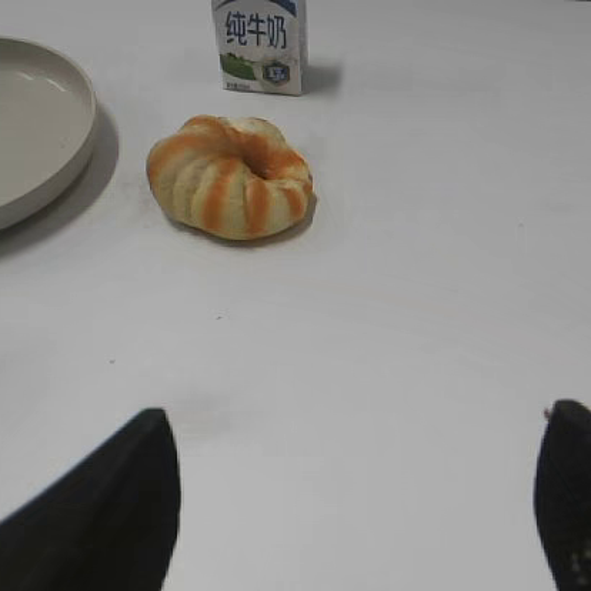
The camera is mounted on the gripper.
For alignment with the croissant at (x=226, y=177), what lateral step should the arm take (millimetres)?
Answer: Should be 74 millimetres left.
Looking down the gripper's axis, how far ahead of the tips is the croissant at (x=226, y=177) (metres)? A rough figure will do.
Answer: The croissant at (x=226, y=177) is 0.30 metres ahead.
